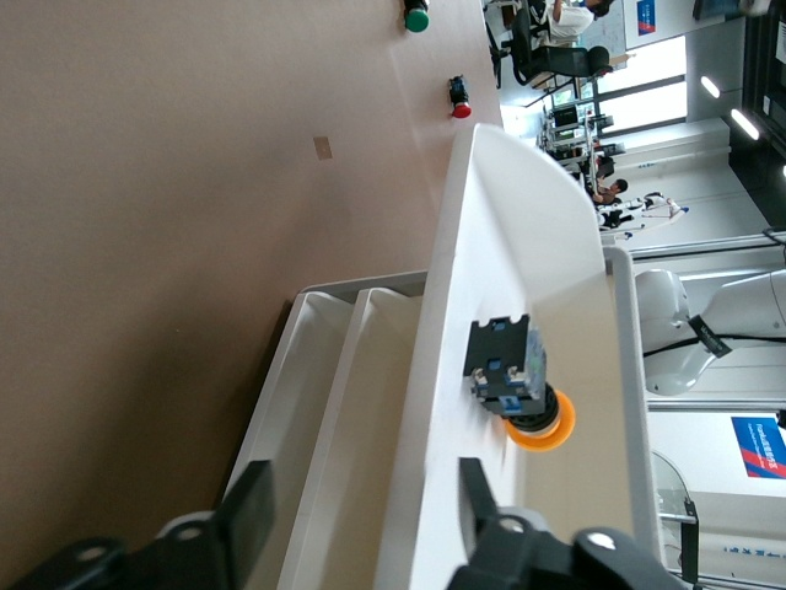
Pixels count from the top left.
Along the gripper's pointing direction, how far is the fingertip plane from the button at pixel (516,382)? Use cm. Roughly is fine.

Estimated 5 cm.

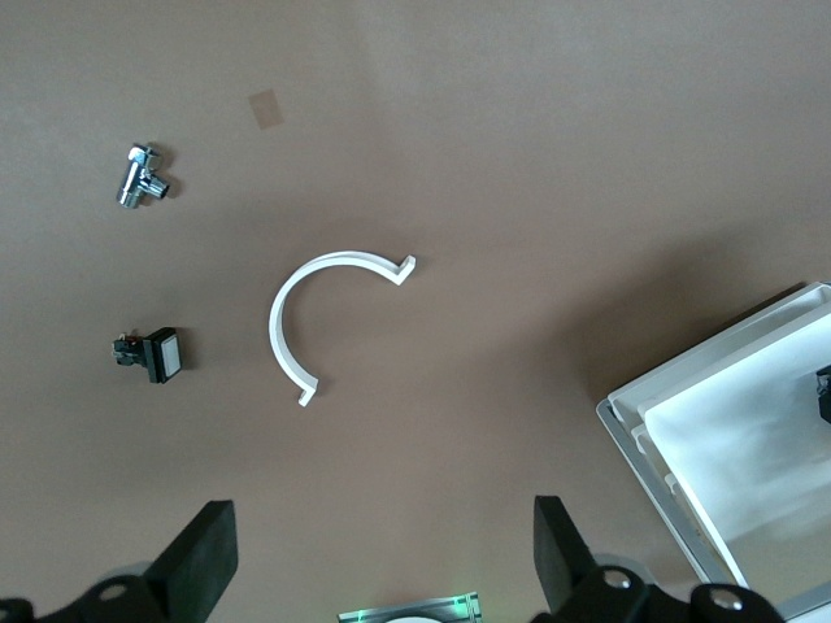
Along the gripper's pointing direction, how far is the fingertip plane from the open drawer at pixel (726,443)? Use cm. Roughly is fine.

Estimated 26 cm.

